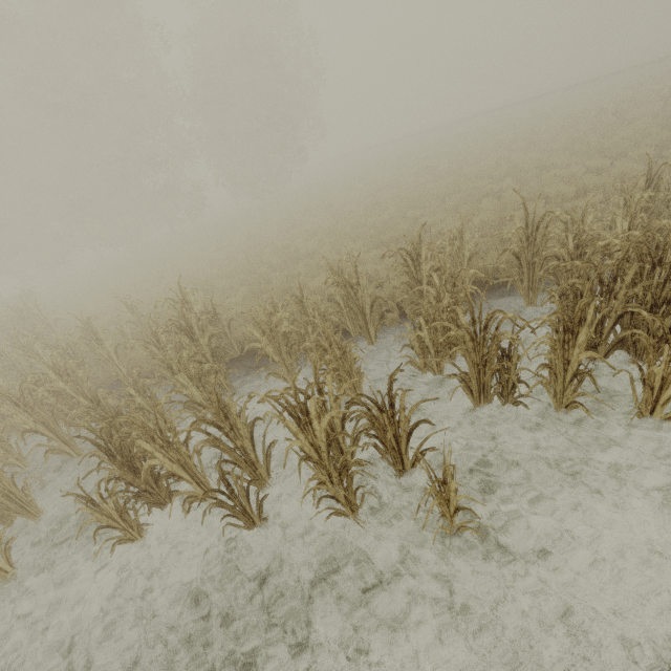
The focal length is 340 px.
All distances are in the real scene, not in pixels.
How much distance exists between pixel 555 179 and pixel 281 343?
31.7 feet

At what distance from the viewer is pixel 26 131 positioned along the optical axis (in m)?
23.0

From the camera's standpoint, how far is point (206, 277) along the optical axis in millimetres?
13875

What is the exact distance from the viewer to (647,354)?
11.2 ft

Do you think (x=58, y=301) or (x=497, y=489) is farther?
(x=58, y=301)

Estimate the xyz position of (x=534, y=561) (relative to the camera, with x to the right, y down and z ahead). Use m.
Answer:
(1.90, 2.17, 3.22)

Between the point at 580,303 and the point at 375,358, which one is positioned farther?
the point at 375,358

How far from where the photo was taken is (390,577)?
135 inches

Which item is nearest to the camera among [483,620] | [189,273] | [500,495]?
[483,620]

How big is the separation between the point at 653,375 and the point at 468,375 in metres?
1.78

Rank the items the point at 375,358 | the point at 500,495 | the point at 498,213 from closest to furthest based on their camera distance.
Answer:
the point at 500,495
the point at 375,358
the point at 498,213

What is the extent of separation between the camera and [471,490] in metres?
3.90

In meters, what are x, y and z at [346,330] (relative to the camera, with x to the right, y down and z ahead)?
(0.24, -0.10, 7.32)

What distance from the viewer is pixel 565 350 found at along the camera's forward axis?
3.91 metres

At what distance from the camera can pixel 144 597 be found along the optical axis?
3.95 metres

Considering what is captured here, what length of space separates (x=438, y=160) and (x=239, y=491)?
22099 mm

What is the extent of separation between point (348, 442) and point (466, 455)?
161 centimetres

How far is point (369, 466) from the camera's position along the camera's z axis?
14.8 feet

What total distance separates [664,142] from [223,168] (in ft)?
85.0

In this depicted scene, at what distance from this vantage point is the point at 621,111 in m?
14.9

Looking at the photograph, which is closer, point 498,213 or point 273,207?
point 498,213

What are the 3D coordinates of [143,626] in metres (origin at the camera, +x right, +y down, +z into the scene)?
(-2.12, 3.20, 3.69)

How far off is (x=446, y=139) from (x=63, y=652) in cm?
3292
